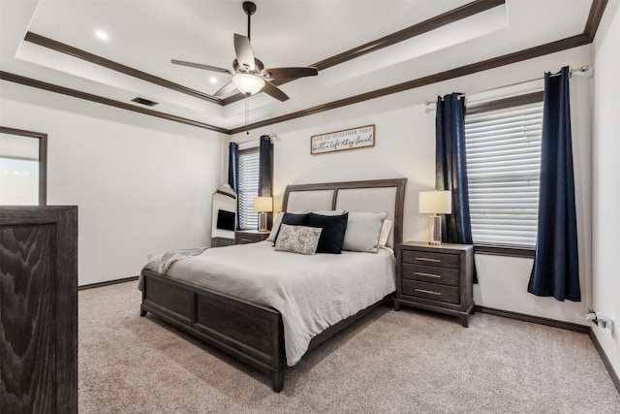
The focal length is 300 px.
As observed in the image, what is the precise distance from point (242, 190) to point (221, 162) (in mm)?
741

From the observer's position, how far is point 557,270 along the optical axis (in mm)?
2664

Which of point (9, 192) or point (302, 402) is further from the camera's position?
point (9, 192)

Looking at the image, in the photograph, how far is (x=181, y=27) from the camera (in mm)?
3059

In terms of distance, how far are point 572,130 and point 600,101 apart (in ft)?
1.23

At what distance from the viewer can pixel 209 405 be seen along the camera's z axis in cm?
175

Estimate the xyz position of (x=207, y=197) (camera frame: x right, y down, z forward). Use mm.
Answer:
(-1972, -187, 5742)

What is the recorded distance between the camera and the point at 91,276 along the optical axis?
4.14m

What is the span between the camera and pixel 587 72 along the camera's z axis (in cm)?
265

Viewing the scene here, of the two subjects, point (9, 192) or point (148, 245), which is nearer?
point (9, 192)

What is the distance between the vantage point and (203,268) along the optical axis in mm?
2504

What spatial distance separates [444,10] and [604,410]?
3.22 meters

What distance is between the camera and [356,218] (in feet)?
11.5

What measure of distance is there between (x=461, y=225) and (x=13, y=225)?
3.46 m

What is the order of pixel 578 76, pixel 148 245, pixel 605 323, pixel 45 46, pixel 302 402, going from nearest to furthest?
pixel 302 402 → pixel 605 323 → pixel 578 76 → pixel 45 46 → pixel 148 245

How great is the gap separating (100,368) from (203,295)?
0.83m

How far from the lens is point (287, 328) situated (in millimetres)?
1905

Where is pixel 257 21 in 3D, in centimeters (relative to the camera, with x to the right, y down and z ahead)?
(-52, -183, 295)

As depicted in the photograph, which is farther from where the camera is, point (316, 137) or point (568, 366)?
point (316, 137)

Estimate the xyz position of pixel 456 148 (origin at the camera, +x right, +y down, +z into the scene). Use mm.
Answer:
(1611, -638, 3266)

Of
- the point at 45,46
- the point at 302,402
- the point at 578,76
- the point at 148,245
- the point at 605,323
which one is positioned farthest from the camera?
the point at 148,245

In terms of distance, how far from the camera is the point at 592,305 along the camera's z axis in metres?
2.59

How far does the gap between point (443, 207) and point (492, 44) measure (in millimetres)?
1641
